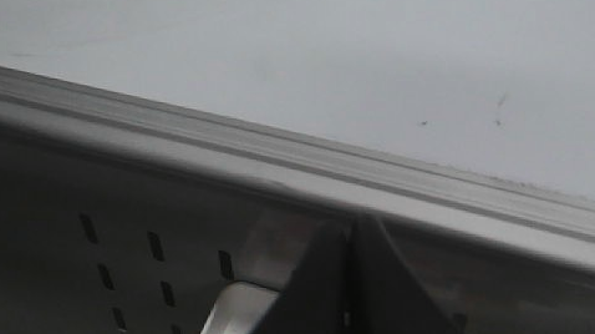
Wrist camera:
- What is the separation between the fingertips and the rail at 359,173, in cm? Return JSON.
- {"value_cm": 10.2}
